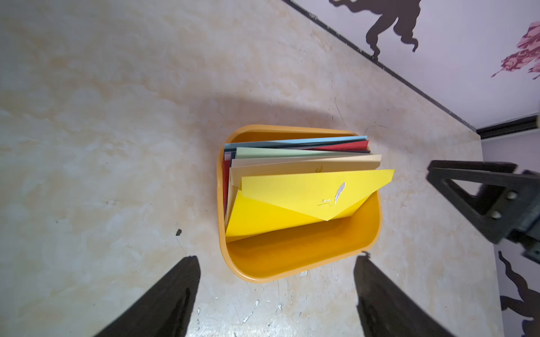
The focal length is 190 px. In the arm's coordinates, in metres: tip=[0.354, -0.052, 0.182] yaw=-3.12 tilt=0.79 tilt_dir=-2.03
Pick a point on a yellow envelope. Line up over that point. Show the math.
Yellow envelope: pixel (292, 204)
Where the gripper would land: (226, 235)
Offset right in the picture: about 0.064 m
Offset up in the picture: about 0.030 m
Picture right, in the arm's axes = (cos(yaw), sin(yaw)) = (cos(-3.12), sin(-3.12)) = (-1.000, -0.022)
Picture up, in the arm's axes = (-sin(yaw), cos(yaw)) = (0.022, -1.000)
Move = offset right * picture right + offset up * picture up = 0.064 * (-1.000, -0.022) + 0.030 * (0.022, -1.000) = (-0.063, -0.031) m
Target = tip + move = (0.354, -0.052) + (-0.063, -0.031) = (0.291, -0.083) m
Length of the move = sqrt((-0.063)^2 + (-0.031)^2) = 0.070 m
Already lined up (within 0.02 m)? 0.070 >= 0.02, so no
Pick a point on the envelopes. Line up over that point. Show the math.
Envelopes: pixel (295, 157)
Where the gripper would land: (226, 235)
Offset right in the picture: about 0.069 m
Offset up in the picture: about 0.079 m
Picture right, in the arm's axes = (cos(yaw), sin(yaw)) = (cos(-3.12), sin(-3.12)) = (-1.000, -0.022)
Picture up, in the arm's axes = (-sin(yaw), cos(yaw)) = (0.022, -1.000)
Move = offset right * picture right + offset up * picture up = 0.069 * (-1.000, -0.022) + 0.079 * (0.022, -1.000) = (-0.067, -0.081) m
Target = tip + move = (0.354, -0.052) + (-0.067, -0.081) = (0.287, -0.133) m
Length of the move = sqrt((-0.067)^2 + (-0.081)^2) = 0.105 m
Already lined up (within 0.02 m)? 0.105 >= 0.02, so no
